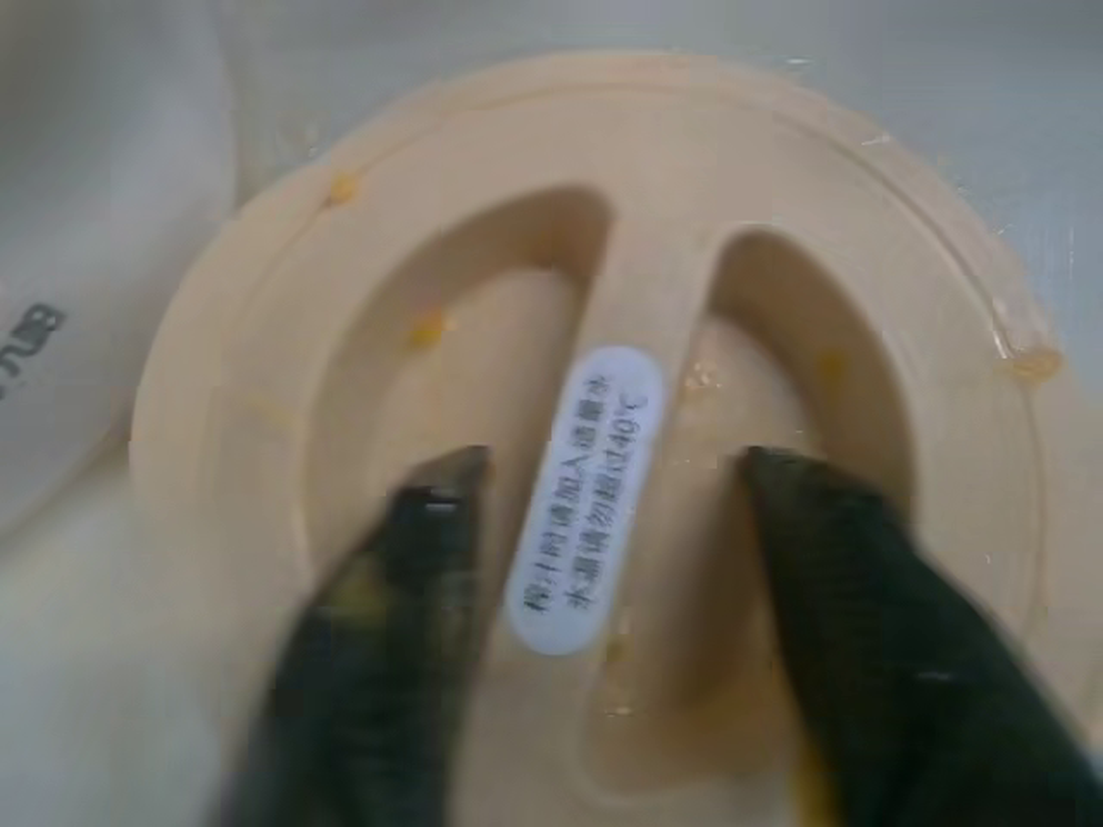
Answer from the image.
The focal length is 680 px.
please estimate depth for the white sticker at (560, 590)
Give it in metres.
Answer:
0.084 metres
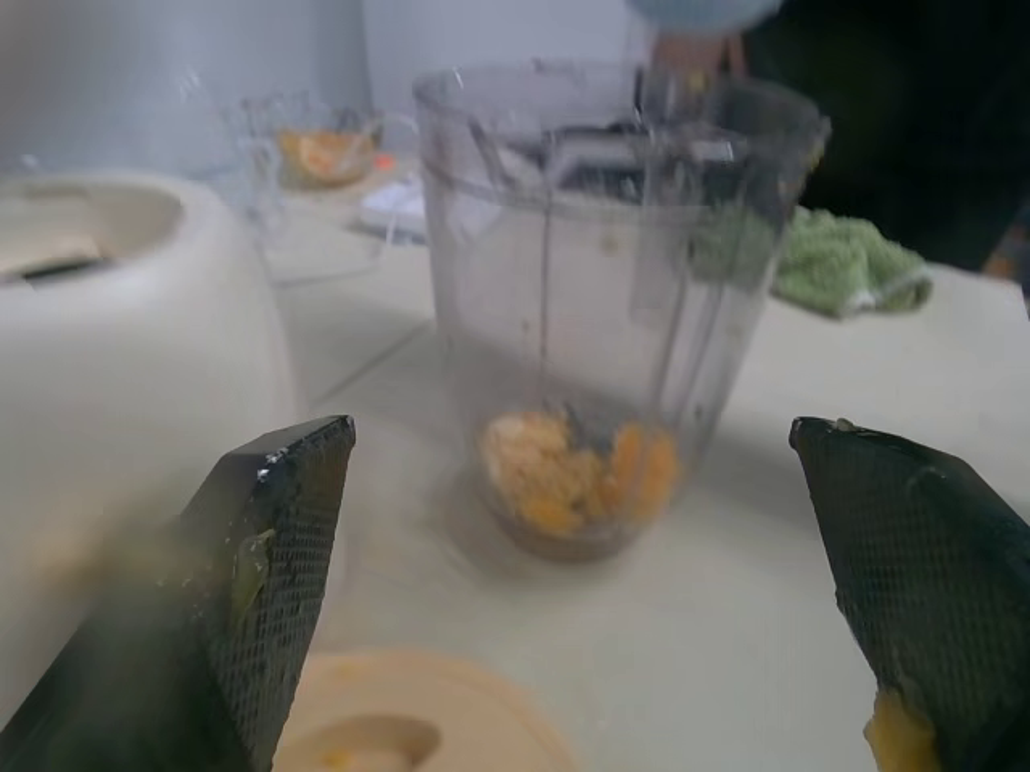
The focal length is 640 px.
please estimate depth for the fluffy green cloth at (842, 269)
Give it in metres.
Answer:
0.493 metres
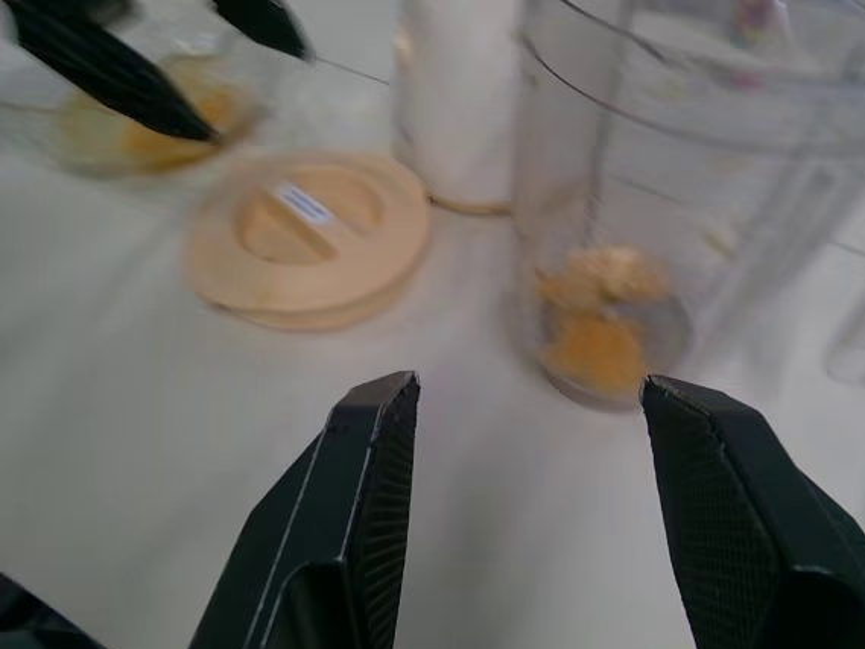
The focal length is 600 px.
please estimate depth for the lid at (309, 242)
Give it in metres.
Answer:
0.320 metres
